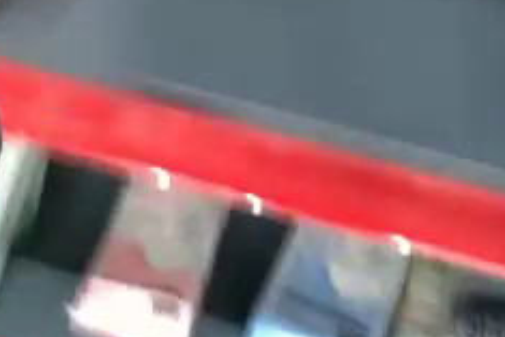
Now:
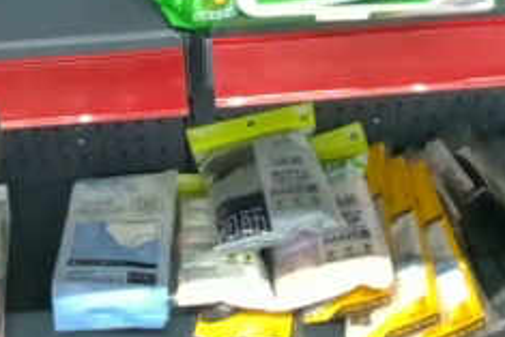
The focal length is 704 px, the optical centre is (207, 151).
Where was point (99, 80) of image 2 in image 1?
[462, 215]
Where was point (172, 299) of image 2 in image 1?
out of view
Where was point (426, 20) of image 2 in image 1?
out of view
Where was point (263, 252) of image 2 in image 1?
out of view
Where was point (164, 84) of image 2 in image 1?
out of view
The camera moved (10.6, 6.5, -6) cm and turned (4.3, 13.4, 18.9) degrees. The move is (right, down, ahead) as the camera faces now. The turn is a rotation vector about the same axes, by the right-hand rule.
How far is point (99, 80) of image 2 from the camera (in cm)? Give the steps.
In image 1: (462, 215)
Lens distortion: small
Corrected for the turn = (462, 215) rotated by (-4.3, -13.4, -18.9) degrees = (306, 207)
Parallax in x = 306 − 99 = 207 px
Pixels from centre = 306 − 207 = 99 px
Depth = (focal length × move right − pixels from centre × move ahead) ÷ parallax = (704 × 10.6 − 99 × (-6)) ÷ 207 = (7462.4 − (-594)) ÷ 207 = 8056.4 ÷ 207 = 38.9 cm
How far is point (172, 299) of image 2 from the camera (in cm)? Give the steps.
In image 1: out of view, so can't triangulate
Depth ≈ 70.3 cm
